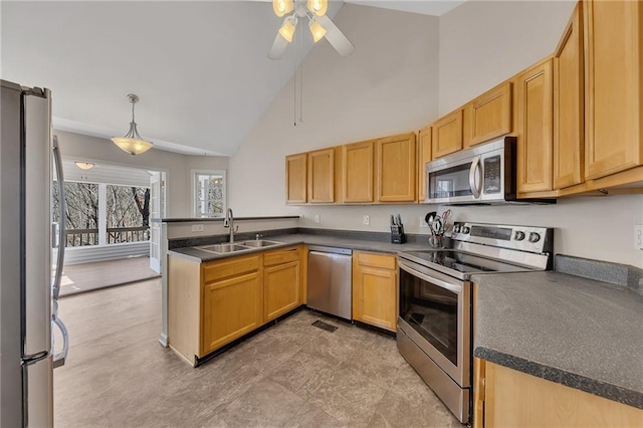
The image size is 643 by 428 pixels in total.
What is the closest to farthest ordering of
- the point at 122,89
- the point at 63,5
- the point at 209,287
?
the point at 209,287 → the point at 63,5 → the point at 122,89

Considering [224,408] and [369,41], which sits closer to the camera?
[224,408]

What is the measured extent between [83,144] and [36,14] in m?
2.38

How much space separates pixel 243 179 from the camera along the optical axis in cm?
494

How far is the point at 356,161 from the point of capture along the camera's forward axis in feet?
9.68

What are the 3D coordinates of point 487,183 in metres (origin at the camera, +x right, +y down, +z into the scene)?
(1.14, -0.21, 1.70)

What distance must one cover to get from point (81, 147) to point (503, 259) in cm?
607

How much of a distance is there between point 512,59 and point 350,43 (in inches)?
52.3

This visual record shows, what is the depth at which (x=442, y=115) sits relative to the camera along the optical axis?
8.75 ft

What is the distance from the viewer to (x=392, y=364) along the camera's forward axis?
2.05 m

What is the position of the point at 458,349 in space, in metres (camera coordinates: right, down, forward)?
(0.85, 0.84, 1.53)

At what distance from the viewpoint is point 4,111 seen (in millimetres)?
784

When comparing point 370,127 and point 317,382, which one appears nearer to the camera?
point 317,382

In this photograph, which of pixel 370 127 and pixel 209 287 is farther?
pixel 370 127

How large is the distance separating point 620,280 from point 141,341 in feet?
11.6

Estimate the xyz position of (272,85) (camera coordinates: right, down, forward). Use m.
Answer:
(-0.82, -2.15, 4.16)

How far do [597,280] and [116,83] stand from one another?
4.93m

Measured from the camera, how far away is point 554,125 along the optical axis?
1.31 metres

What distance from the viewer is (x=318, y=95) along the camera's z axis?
3.73 meters

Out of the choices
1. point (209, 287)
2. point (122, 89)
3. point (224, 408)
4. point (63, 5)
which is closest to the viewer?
point (224, 408)

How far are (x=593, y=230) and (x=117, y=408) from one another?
120 inches

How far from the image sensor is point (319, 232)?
3693 mm

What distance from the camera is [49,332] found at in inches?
34.9
